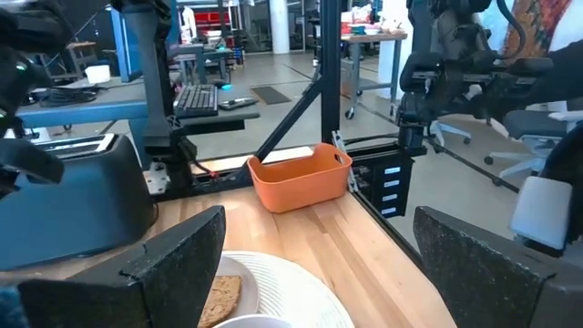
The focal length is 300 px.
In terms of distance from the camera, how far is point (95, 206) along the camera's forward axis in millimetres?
465

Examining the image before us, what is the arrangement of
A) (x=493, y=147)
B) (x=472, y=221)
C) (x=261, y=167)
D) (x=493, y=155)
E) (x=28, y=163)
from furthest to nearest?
(x=493, y=147)
(x=493, y=155)
(x=472, y=221)
(x=261, y=167)
(x=28, y=163)

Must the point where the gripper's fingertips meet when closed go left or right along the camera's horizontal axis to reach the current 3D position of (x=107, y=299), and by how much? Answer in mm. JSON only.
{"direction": "left", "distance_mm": 42}

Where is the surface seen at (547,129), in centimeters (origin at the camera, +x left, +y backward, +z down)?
(-175.3, -202.0, -25.7)

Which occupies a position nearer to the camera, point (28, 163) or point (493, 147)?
point (28, 163)

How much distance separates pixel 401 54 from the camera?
353.6 centimetres

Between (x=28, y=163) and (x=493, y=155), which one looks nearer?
(x=28, y=163)

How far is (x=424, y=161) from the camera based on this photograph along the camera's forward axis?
8.682ft

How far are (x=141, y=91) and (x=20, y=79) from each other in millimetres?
770

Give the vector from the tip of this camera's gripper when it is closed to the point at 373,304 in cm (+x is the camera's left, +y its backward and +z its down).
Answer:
(-9.6, -28.5, 16.6)

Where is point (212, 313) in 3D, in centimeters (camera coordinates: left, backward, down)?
(10.5, -37.9, 19.0)

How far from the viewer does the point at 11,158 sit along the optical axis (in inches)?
10.03

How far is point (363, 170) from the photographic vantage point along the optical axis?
77.5 centimetres

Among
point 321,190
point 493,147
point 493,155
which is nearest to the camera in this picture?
point 321,190

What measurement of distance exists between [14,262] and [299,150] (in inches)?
24.29

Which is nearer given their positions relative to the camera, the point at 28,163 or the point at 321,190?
the point at 28,163

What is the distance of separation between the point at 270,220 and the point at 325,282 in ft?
0.597

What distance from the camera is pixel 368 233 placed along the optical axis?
523 millimetres

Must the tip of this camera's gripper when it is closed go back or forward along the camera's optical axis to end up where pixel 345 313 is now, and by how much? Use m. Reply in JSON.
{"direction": "forward", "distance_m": 0.272}

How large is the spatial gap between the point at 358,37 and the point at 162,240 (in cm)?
364.0

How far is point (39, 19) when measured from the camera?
0.319 m

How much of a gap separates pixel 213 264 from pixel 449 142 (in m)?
3.369

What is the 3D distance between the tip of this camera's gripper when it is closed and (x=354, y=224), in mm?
460

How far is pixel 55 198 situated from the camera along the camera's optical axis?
0.441m

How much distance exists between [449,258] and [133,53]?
91.5cm

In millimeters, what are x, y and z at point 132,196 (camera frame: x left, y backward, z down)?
(280, -508, 51)

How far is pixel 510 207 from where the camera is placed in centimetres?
197.1
